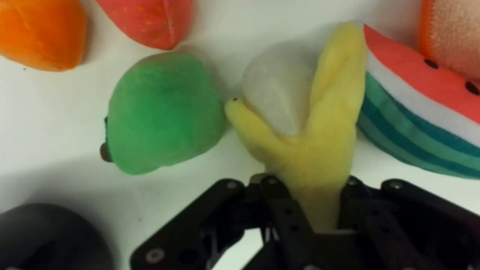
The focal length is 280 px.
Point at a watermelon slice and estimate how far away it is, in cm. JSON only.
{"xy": [424, 105], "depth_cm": 13.1}
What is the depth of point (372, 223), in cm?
9.1
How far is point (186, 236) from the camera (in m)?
0.092
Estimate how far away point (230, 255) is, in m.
0.207
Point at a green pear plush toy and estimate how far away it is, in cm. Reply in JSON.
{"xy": [165, 113], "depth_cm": 13.3}
